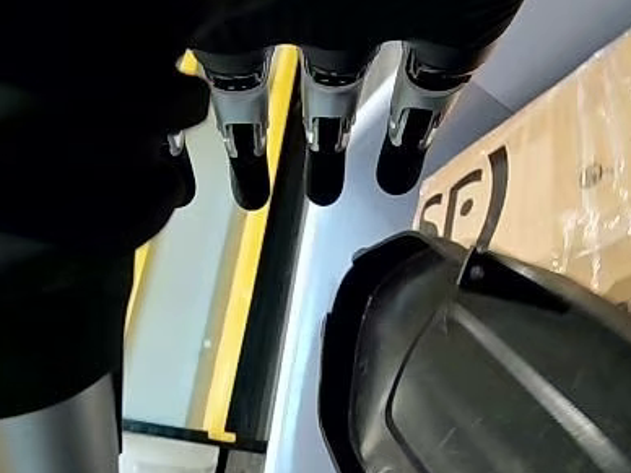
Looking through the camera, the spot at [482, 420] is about 0.171 m away.
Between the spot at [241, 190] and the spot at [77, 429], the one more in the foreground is the spot at [77, 429].
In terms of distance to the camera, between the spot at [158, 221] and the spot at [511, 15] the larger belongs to the spot at [511, 15].
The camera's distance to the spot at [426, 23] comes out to 0.083 m.
